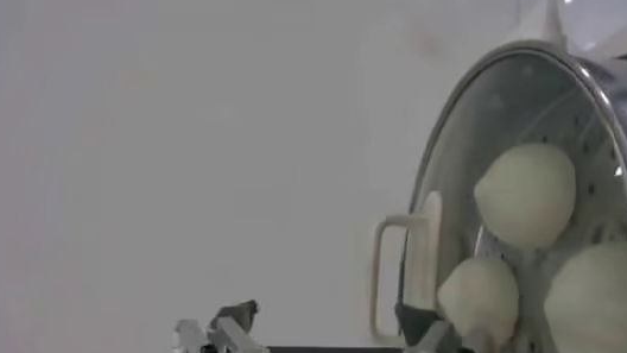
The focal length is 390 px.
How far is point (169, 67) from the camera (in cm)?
60.3
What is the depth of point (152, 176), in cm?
60.6
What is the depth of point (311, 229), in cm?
60.3
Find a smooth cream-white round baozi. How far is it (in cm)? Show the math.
Location: (525, 190)
Opposite edges: (498, 236), (561, 151)
Size in the image = sqrt((561 - 498)**2 + (236 - 151)**2) = 106 px
True size ~ 6.8 cm
Depth = focal length * true size / size in the image = 390 * 6.8 / 106 = 25.0 cm
